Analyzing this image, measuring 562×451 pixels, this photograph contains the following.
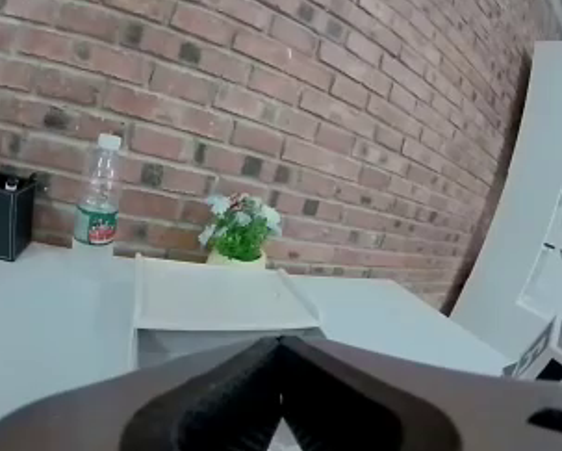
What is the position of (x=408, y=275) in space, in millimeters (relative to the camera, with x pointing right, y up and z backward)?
(462, -188, -975)

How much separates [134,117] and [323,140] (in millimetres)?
401

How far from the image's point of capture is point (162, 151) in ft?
1.55

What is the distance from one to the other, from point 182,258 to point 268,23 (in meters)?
0.51

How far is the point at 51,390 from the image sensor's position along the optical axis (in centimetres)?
20.8

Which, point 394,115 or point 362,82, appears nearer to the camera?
point 362,82

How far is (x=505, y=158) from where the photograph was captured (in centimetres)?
107.9

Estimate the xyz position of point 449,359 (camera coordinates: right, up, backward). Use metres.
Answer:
(0.331, -0.271, -0.493)

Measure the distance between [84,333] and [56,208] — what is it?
258mm

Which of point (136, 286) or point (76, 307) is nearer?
point (136, 286)

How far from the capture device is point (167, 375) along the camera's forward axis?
7.6 cm

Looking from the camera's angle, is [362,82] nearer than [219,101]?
No

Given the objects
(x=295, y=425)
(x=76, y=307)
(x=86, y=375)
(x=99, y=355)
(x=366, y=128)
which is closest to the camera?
(x=295, y=425)

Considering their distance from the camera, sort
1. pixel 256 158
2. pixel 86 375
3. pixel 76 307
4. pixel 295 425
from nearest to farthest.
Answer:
1. pixel 295 425
2. pixel 86 375
3. pixel 76 307
4. pixel 256 158

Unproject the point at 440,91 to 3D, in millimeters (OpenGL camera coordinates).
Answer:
(497, 399, -740)

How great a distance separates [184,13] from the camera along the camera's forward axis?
1.291 feet

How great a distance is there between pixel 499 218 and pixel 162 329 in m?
1.29

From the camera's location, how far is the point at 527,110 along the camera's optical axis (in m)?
0.92

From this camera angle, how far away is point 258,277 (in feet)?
1.47

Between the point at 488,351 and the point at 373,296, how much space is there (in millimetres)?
310

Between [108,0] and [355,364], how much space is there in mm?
571

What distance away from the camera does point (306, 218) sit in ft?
2.22

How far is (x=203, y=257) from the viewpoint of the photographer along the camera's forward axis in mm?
586
